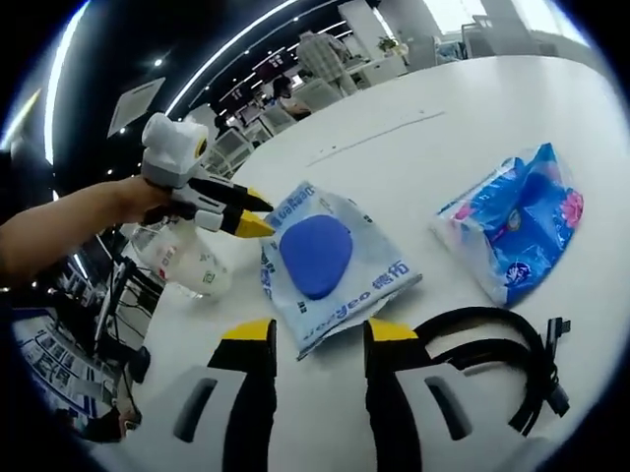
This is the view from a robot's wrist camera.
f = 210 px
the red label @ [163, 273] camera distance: 9.7 inches.
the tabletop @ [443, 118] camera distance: 10.5 inches.
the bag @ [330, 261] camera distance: 7.4 inches.
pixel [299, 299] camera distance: 7.2 inches.
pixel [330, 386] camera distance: 4.6 inches.
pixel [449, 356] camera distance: 3.4 inches.
